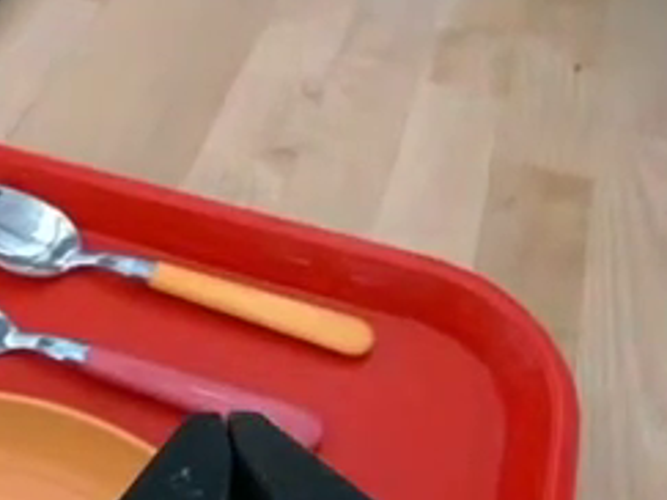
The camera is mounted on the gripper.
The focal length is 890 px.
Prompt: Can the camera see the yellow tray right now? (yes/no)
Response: no

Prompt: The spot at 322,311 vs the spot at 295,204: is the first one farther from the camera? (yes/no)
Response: no

